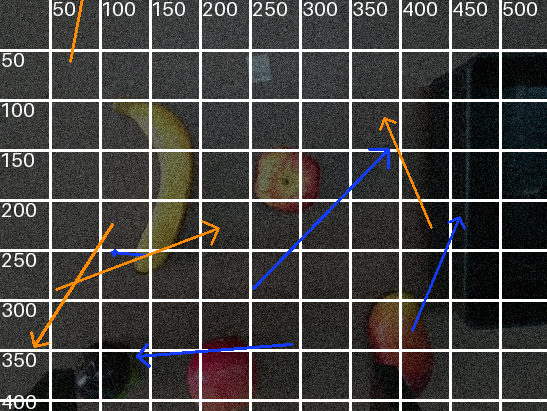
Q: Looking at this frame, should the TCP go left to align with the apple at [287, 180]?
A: no
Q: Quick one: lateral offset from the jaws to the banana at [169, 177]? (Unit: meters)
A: left 0.082
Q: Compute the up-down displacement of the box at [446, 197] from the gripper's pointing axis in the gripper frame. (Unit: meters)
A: up 0.026
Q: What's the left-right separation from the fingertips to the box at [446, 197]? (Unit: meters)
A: right 0.195
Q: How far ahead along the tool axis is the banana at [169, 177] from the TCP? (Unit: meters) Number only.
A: 0.362
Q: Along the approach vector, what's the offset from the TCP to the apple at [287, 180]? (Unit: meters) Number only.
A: 0.344
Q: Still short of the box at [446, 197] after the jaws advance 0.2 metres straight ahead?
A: yes
